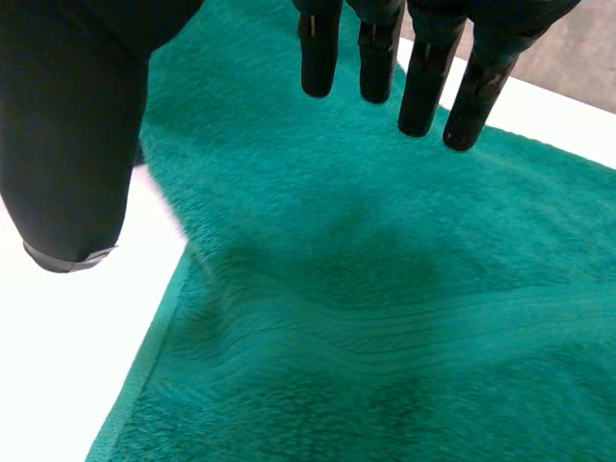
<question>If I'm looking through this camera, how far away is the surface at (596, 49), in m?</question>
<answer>0.584 meters.</answer>
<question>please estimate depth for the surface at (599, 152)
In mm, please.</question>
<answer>The camera is 408 millimeters from the surface at (599, 152).</answer>
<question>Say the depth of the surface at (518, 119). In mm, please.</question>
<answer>It's about 452 millimeters away.</answer>
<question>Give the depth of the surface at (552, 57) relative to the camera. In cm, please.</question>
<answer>Somewhere near 62.6 centimeters.</answer>
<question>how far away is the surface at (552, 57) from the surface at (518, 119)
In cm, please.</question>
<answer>About 28.1 centimeters.</answer>
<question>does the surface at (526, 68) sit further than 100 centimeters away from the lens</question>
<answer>no</answer>
